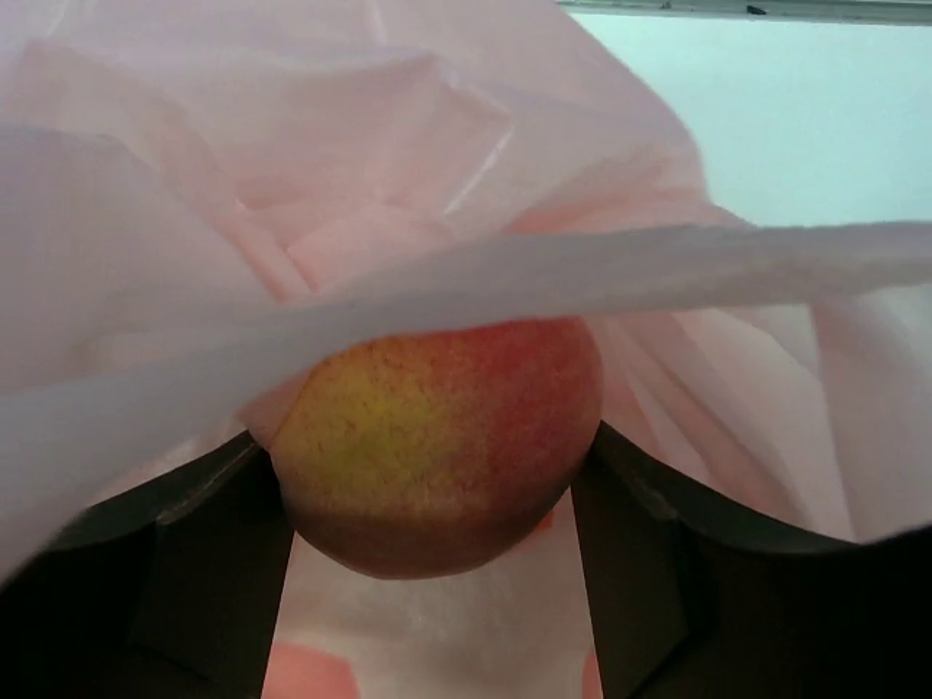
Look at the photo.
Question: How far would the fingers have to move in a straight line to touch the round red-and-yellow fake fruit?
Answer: Approx. 5.9 centimeters

